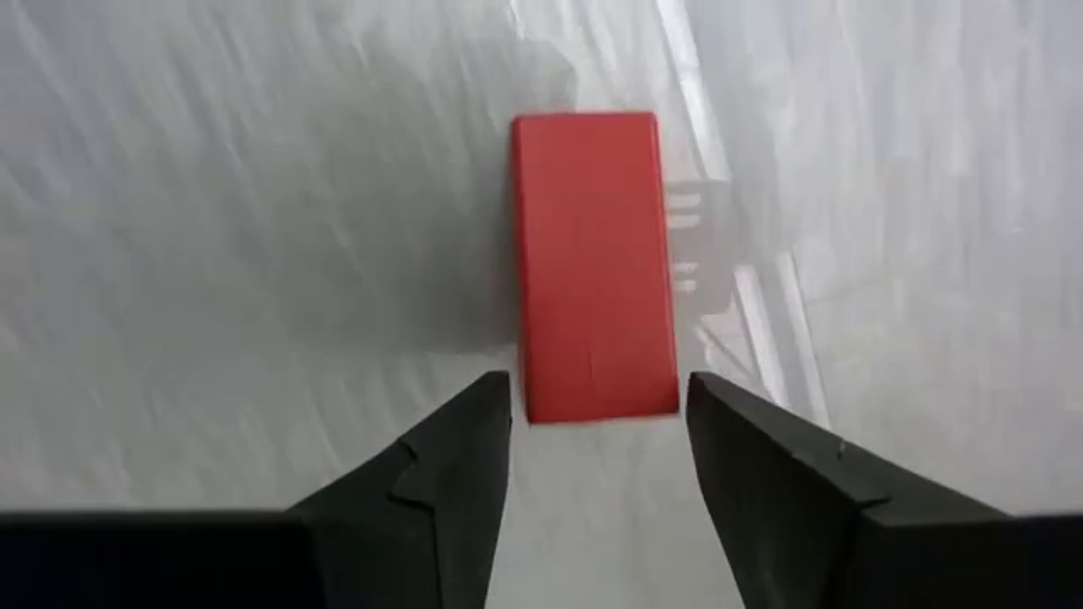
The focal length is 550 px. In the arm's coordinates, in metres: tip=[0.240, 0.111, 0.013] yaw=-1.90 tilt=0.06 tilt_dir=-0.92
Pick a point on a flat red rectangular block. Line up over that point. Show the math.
Flat red rectangular block: pixel (591, 263)
Where the gripper would land: (591, 398)
Gap right in the image ≈ -0.001 m
Gap up in the image ≈ 0.029 m
Image right, in the arm's axes = (cos(yaw), sin(yaw)) = (cos(-1.90), sin(-1.90)) = (-0.323, -0.946)
Image up, in the arm's axes = (-sin(yaw), cos(yaw)) = (0.946, -0.323)
Move = gap right × image right + gap up × image up = -0.001 × (-0.323, -0.946) + 0.029 × (0.946, -0.323) = (0.028, -0.008) m
Goal = tip + move = (0.240, 0.111) + (0.028, -0.008) = (0.268, 0.103) m
Length of the move = √(0.028² + (-0.008)²) = 0.029 m
Already lined up (within 0.02 m)? 0.029 ≥ 0.02, so no
